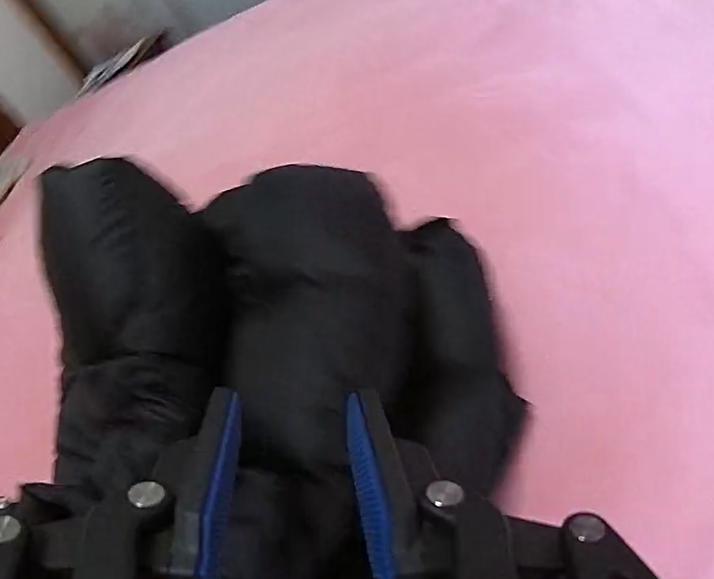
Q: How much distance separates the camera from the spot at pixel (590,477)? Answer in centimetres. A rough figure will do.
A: 23 cm
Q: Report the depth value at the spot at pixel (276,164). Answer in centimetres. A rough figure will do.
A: 55 cm
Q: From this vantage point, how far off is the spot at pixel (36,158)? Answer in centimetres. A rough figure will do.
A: 123 cm
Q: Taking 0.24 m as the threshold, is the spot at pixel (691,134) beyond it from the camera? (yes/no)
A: yes
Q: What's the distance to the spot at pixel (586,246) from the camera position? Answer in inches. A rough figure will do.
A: 12 in
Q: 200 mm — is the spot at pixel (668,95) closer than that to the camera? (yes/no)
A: no
